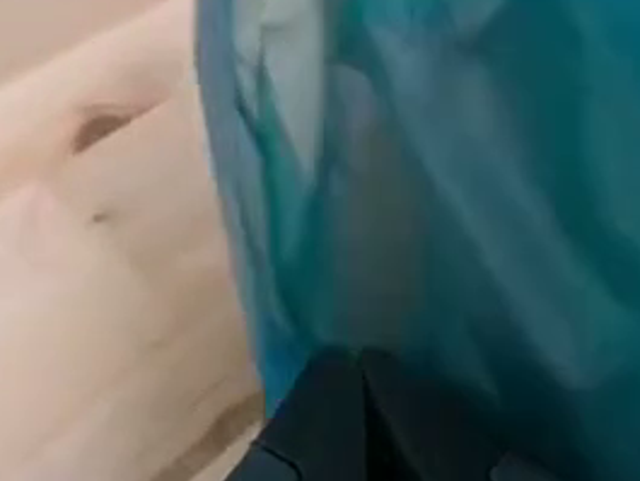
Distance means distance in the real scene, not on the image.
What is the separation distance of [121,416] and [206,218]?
9.1 centimetres

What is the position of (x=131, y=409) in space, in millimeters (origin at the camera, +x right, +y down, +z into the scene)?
(-71, 63, 290)

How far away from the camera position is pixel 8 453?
0.886 ft

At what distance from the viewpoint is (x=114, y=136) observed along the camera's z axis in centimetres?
33.8

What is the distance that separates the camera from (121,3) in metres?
0.370

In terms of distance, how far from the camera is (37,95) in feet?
1.101

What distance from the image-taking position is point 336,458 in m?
0.072

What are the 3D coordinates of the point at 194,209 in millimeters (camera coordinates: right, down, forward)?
(-54, -13, 333)

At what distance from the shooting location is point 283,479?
6.7 cm

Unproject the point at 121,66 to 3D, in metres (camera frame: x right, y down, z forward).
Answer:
(-0.091, -0.079, 0.354)

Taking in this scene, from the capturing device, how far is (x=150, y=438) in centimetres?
28.7

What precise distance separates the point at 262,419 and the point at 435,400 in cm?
22.4

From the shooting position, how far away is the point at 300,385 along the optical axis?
0.090m

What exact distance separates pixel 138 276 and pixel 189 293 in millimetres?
21

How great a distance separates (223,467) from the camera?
29.0 cm

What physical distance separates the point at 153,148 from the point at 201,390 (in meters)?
0.109
